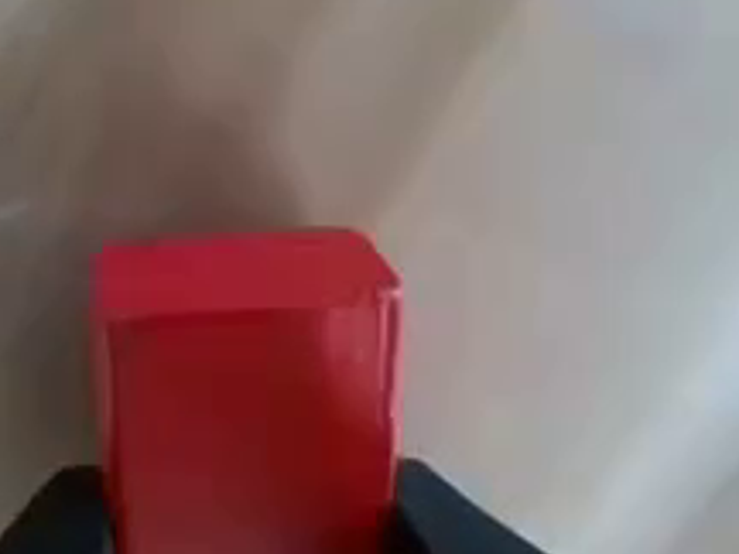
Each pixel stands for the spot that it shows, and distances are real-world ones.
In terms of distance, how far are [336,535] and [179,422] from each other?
0.68 inches

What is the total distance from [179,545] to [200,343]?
19 millimetres

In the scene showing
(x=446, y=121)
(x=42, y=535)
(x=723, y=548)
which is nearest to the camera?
(x=42, y=535)

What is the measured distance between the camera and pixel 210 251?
97 millimetres

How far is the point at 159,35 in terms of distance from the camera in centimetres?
9.6

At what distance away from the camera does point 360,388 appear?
0.092 meters

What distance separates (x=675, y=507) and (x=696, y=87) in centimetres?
4.8

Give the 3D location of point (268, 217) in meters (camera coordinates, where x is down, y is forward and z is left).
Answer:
(-0.006, 0.106, 0.010)

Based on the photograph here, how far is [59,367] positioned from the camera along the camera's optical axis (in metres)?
0.108

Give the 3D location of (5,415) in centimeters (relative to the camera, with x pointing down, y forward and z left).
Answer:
(1.4, 10.9, 3.7)

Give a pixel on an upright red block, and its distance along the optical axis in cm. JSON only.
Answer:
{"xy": [244, 528], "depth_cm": 9.3}

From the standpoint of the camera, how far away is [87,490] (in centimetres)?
9.5

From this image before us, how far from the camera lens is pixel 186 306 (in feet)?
0.285

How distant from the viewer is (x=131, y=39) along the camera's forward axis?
0.315ft

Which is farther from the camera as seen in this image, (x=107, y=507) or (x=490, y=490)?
(x=490, y=490)

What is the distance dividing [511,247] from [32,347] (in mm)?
48

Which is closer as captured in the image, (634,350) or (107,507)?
(107,507)

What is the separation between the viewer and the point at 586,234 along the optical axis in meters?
0.114
